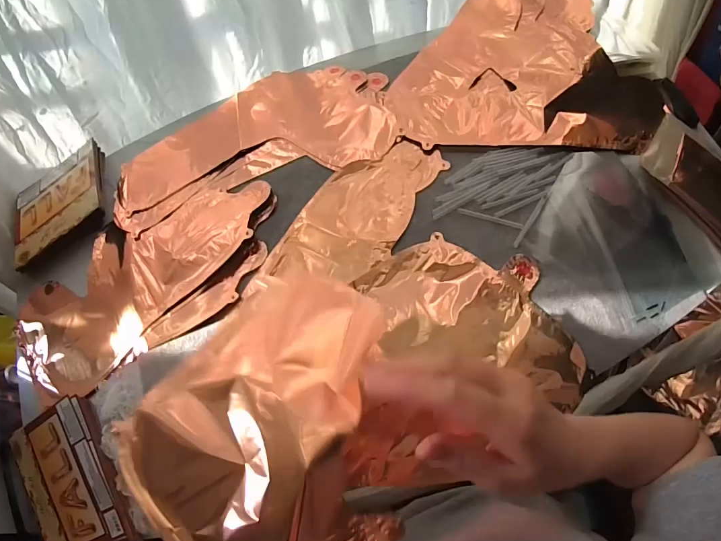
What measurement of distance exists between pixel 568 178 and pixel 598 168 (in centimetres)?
5.8

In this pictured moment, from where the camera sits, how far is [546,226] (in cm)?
45.4

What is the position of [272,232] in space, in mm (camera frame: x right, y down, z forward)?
(-106, -45, 491)

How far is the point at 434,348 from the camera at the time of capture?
414 mm

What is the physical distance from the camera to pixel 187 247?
48.8cm

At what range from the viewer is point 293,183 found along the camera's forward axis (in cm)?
51.7

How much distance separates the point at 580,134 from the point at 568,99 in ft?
0.217

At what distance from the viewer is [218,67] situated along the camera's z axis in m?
0.578

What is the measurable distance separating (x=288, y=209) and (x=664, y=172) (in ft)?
1.732

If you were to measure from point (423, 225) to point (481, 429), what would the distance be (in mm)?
305

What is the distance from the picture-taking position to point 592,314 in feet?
1.350

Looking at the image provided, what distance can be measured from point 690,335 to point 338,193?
0.712m

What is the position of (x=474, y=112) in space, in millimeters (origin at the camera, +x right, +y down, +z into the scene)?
(160, -220, 531)

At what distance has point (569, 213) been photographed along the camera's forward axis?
1.492ft

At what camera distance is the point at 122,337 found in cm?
46.0

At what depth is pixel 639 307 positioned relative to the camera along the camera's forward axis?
0.405m

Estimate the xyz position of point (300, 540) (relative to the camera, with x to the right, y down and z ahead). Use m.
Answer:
(-0.035, 0.157, 0.201)
